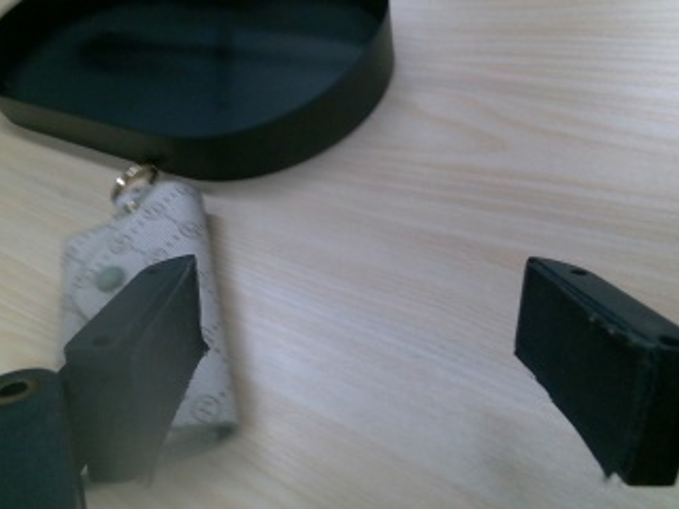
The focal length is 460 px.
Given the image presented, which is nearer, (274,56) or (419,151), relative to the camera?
(419,151)

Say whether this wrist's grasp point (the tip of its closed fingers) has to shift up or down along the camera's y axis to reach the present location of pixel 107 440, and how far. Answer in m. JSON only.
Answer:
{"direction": "down", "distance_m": 0.021}

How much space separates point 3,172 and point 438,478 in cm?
28.6

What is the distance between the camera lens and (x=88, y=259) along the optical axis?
0.17 m

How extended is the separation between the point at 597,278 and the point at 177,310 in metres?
0.08

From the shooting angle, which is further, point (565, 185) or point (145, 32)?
point (145, 32)

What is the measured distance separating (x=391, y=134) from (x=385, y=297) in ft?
0.28

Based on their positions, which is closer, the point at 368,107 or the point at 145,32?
the point at 368,107

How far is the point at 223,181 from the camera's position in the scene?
8.62 inches

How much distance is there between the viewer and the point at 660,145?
0.601 ft

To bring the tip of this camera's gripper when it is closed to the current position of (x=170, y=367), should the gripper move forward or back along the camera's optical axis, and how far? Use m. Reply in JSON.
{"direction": "back", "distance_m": 0.035}

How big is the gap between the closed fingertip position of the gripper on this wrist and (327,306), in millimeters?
62

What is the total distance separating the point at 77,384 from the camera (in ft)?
0.21

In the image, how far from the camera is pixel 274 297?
18.0 centimetres

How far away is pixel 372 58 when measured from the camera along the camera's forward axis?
8.28 inches

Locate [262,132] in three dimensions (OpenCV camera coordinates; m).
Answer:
(-0.033, -0.052, 0.195)

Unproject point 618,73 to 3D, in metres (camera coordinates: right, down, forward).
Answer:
(0.123, -0.080, 0.208)

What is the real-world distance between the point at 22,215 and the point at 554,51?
0.931 ft

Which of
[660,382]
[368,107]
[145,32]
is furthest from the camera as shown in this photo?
[145,32]

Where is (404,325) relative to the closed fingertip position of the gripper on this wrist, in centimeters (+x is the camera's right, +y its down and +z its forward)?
(1.9, 1.9, 5.1)

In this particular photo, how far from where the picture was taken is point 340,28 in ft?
0.87

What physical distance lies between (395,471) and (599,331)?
0.09 metres

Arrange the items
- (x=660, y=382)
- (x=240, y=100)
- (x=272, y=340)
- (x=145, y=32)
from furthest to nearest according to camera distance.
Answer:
(x=145, y=32) → (x=240, y=100) → (x=272, y=340) → (x=660, y=382)

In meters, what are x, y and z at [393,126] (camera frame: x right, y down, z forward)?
(0.025, -0.060, 0.218)

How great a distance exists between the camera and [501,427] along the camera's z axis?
0.14 m

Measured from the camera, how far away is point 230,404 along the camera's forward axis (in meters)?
0.14

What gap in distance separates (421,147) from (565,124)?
2.37 inches
